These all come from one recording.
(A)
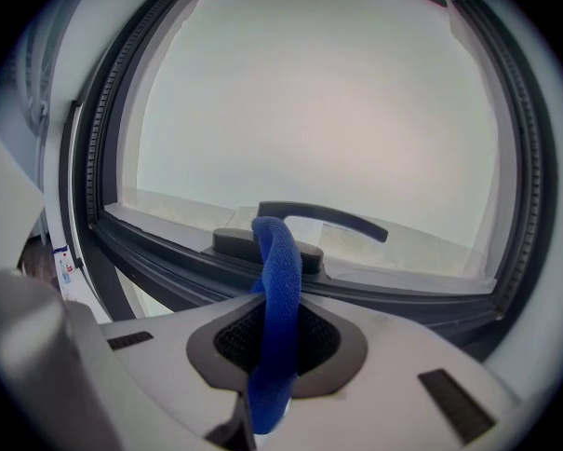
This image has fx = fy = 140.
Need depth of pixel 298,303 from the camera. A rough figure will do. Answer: That's 0.08 m.
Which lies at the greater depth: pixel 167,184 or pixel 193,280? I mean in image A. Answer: Pixel 167,184 sits farther back.
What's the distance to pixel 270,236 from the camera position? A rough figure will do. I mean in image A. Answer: About 0.10 m from the camera.
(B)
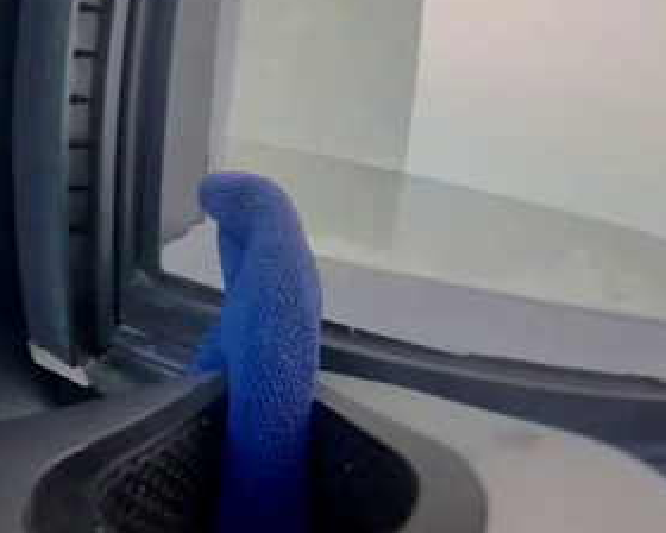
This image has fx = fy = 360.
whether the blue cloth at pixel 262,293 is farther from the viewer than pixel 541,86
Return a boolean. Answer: False
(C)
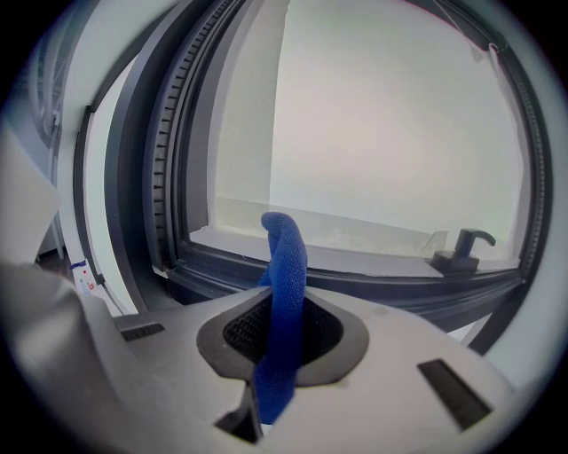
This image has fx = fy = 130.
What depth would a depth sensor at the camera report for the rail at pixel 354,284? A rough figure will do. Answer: I'd say 0.11 m.
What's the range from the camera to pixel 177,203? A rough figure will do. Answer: Around 0.13 m.
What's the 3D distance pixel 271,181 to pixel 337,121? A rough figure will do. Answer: Just about 0.11 m.
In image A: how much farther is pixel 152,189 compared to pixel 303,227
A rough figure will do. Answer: By about 0.04 m.
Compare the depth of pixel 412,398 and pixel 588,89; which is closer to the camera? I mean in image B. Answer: Pixel 412,398 is closer.
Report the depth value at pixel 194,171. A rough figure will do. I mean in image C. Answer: Approximately 0.14 m.
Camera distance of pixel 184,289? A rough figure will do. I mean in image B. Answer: Close to 0.13 m.
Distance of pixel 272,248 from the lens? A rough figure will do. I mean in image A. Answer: Looks like 0.10 m.
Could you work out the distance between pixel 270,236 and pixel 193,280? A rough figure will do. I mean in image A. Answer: 0.09 m
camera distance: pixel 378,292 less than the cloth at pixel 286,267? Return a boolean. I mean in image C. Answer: False
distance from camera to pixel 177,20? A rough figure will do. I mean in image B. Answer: Around 0.10 m.
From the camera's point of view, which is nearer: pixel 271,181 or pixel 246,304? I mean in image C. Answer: Pixel 246,304, I think.
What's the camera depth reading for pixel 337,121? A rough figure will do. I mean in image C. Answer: It's roughly 0.13 m from the lens.
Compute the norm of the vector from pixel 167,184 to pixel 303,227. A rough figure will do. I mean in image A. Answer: It's about 0.22 m.
